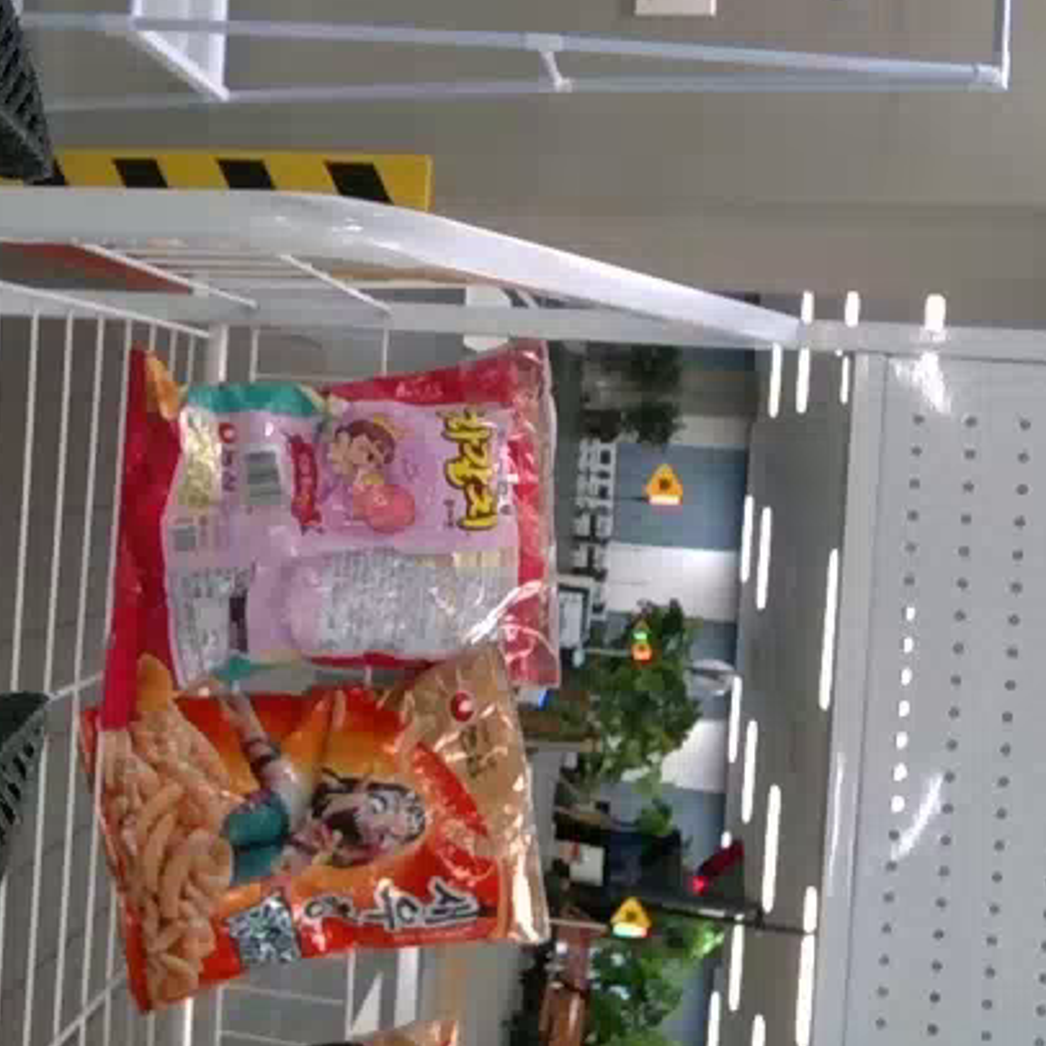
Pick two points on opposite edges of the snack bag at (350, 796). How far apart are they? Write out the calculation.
Real span ≈ 20.3 cm
Edges: (105, 839), (526, 766)
Span in pixels = sqrt((526 - 105)^2 + (839 - 766)^2) = 427 px
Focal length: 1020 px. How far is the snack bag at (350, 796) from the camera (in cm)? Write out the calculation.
Depth = focal length * real span / span in pixels = 1020 * 20.3 / 427 = 48.5 cm
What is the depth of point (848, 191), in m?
1.466
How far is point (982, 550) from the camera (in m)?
0.494
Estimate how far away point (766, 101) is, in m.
1.482
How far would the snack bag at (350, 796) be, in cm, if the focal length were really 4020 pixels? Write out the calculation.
Depth = focal length * real span / span in pixels = 4020 * 20.3 / 427 = 191.1 cm
